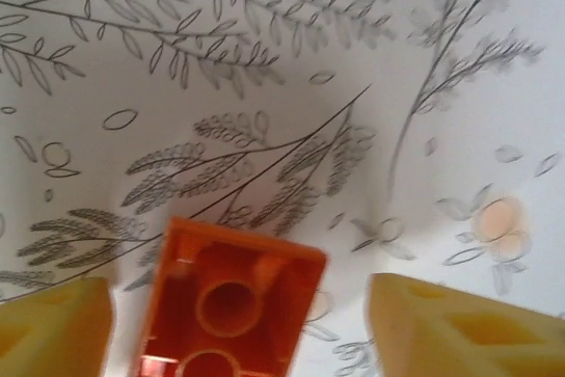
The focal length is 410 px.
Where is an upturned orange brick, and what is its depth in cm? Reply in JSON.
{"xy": [233, 307], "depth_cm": 9.7}
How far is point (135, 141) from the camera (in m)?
0.093
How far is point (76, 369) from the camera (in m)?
0.074
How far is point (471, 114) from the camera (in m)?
0.101
